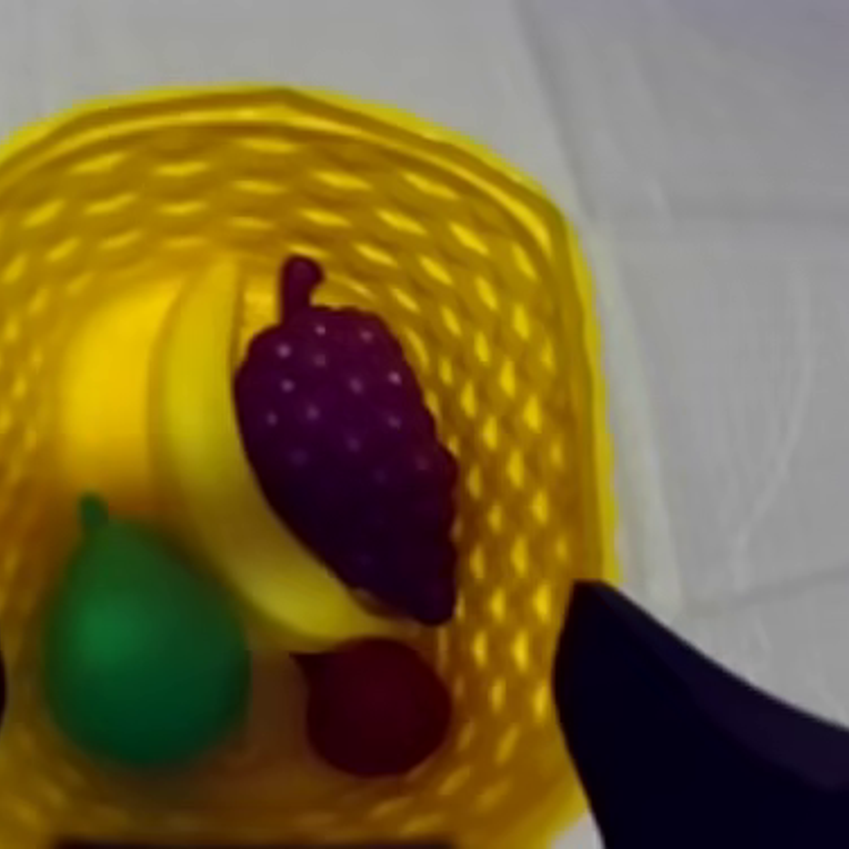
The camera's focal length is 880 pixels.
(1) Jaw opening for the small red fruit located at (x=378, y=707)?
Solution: Around 1.8 inches.
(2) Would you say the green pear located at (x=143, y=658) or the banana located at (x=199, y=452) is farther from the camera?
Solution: The banana.
